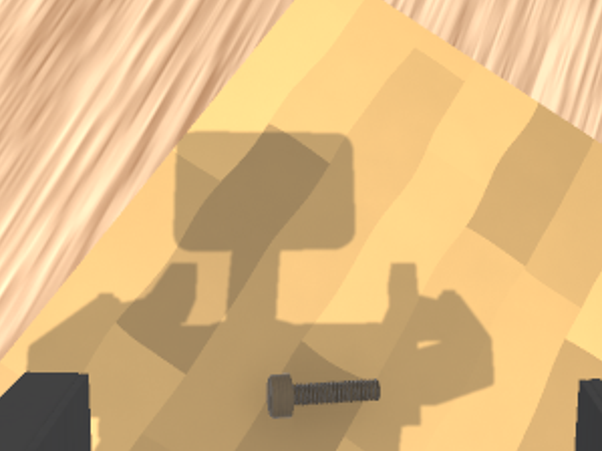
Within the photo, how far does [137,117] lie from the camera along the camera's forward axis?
0.351 metres

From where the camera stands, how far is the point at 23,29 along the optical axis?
0.355 meters

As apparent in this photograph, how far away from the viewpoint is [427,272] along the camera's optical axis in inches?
13.78

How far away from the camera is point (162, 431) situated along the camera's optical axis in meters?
0.311

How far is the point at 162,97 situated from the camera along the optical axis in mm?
356

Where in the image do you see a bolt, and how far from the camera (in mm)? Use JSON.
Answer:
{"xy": [315, 393], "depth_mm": 315}

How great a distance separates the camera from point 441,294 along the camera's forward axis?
34.8 cm

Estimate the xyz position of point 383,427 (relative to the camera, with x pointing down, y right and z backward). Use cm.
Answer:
(7.5, 3.1, -32.6)

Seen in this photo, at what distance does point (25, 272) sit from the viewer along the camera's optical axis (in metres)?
0.323

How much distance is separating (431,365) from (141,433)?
0.364ft

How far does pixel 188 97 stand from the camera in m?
0.359

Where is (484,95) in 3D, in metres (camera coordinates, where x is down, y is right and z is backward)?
(-0.058, 0.083, -0.384)
